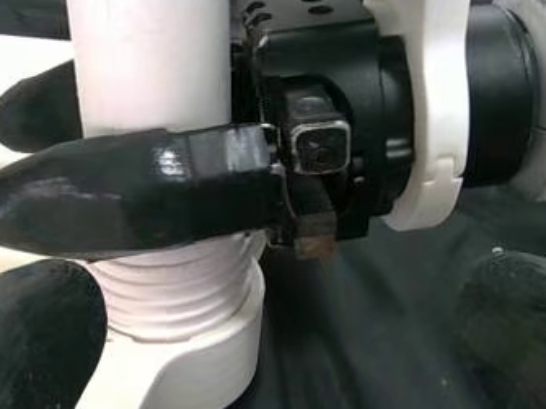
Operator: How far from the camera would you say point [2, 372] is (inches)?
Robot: 2.6 in
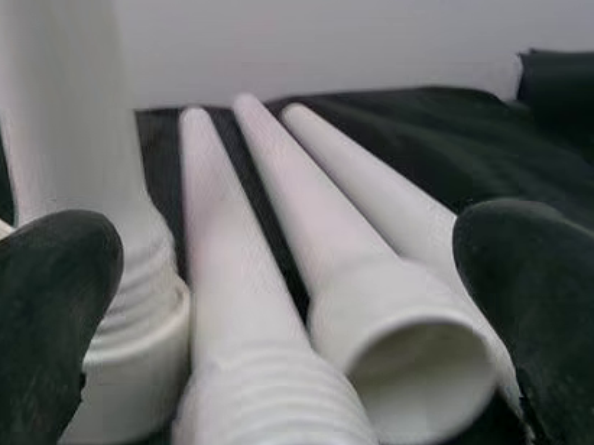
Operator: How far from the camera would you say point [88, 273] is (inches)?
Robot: 3.3 in
